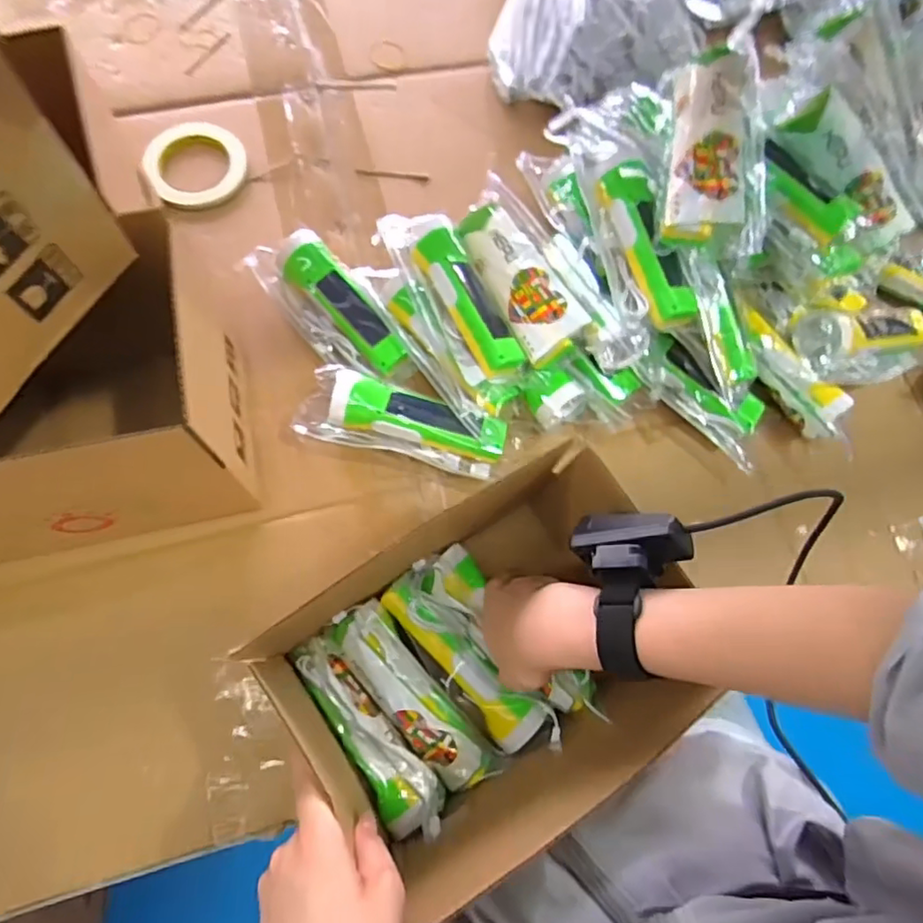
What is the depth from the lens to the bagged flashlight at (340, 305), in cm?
61.1
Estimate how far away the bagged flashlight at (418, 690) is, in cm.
49.2
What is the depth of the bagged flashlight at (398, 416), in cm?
57.2
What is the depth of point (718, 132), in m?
0.490
